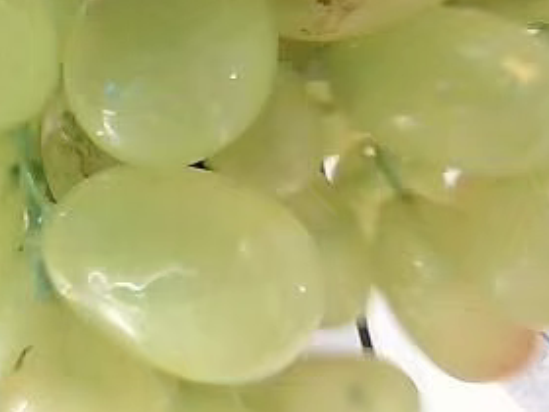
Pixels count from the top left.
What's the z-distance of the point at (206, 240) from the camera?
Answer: About 8.1 cm.
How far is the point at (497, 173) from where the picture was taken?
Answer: About 9.4 cm.
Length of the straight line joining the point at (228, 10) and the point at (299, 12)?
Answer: About 0.9 cm.
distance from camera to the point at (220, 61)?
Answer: About 7.6 cm.
